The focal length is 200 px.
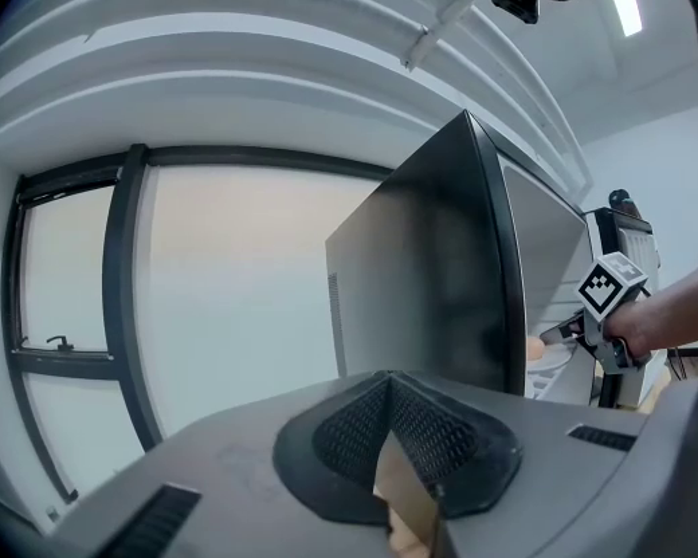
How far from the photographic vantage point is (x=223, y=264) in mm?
757

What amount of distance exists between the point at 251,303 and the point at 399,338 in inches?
29.19

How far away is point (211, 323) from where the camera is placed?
0.719 metres

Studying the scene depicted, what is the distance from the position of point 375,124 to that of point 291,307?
0.828m

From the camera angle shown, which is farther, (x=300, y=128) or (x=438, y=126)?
(x=438, y=126)

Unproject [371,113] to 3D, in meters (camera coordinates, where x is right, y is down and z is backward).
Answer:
(0.068, -0.688, -0.695)

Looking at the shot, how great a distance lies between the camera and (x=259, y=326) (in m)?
0.775

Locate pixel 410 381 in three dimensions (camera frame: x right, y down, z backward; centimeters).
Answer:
(2.9, 5.2, -9.2)

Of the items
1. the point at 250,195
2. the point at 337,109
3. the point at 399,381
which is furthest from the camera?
the point at 250,195

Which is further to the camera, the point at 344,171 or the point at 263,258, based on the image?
the point at 344,171

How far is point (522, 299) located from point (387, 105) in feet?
3.382

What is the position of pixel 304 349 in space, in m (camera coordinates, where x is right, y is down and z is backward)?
(-0.189, 0.289, -0.821)

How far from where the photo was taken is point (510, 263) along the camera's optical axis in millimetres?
84

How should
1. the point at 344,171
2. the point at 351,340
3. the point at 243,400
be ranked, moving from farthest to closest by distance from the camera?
the point at 344,171 → the point at 243,400 → the point at 351,340

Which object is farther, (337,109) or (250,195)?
(250,195)

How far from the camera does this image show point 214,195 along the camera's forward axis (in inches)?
30.03

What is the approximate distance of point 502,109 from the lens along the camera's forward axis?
687mm

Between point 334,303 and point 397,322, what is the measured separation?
0.201 metres

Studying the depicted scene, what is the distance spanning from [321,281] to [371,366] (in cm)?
66.7

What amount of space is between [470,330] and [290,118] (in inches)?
35.45

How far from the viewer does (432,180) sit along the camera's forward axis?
11.8cm

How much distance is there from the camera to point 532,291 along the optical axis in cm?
33.3

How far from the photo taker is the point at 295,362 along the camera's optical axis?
0.803 metres
